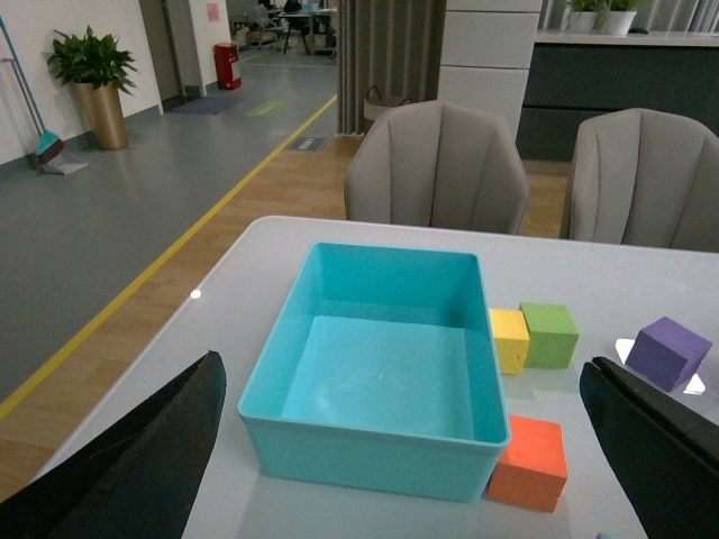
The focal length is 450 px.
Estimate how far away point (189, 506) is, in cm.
8.6
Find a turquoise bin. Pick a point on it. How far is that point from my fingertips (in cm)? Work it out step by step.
Where the fingertips would meet: at (398, 370), depth ≈ 10.2 cm
Turquoise bin: at (373, 392), depth ≈ 54.0 cm
Forward = object depth − fingertip depth = 54.0 − 10.2 = 43.8 cm
Right of the fingertips ≈ 0.9 cm
Down from the fingertips ≈ 11.9 cm
Distance = √(forward² + right² + down²) = √(43.8² + 0.9² + 11.9²) = 45.4 cm
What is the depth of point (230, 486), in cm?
44.0
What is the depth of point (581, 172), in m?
0.974
